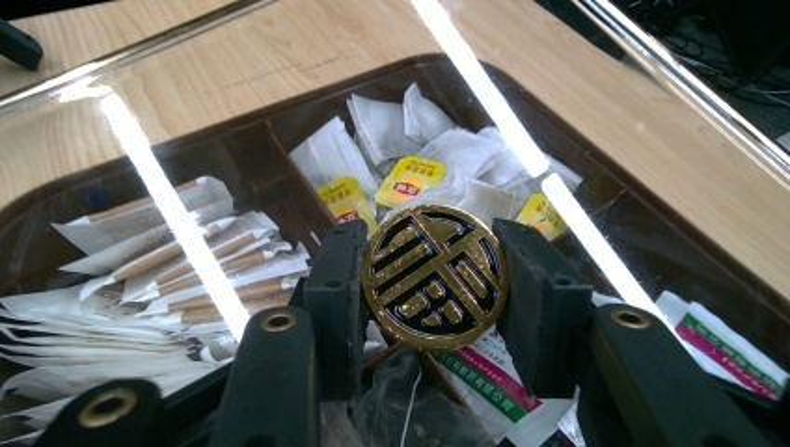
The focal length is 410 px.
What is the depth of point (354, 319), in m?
0.077
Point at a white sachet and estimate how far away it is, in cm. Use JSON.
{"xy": [377, 116], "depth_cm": 21.9}
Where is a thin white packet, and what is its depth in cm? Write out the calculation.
Position in the image: (425, 120)
Endpoints: (403, 101), (436, 134)
Size in pixels = sqrt((436 - 403)^2 + (134 - 101)^2) = 47 px
Real size: about 2.7 cm
Depth = focal length * real size / size in pixels = 410 * 2.7 / 47 = 23.6 cm
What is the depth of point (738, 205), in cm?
27.0
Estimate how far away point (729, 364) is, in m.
0.144
